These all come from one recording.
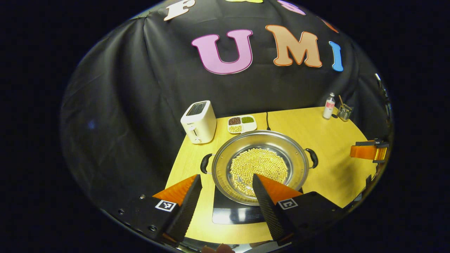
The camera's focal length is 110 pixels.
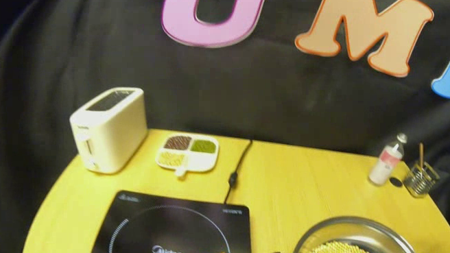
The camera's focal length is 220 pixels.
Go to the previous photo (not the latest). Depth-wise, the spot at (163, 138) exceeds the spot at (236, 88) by 3.3 inches.
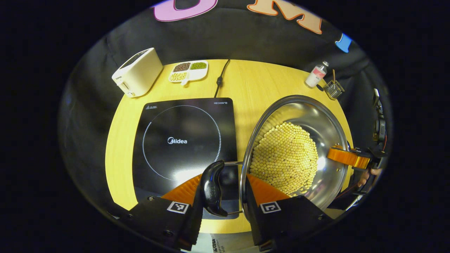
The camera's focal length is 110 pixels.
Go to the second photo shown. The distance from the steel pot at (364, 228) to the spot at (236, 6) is 24.0 inches.
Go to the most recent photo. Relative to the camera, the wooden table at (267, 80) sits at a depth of 15.1 inches.
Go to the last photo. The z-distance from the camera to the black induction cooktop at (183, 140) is 9.1 inches.
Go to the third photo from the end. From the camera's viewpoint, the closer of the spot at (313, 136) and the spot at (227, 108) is the spot at (313, 136).
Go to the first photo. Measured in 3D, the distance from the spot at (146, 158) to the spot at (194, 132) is 14.2 inches.
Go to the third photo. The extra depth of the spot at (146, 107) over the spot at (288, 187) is 4.3 inches.
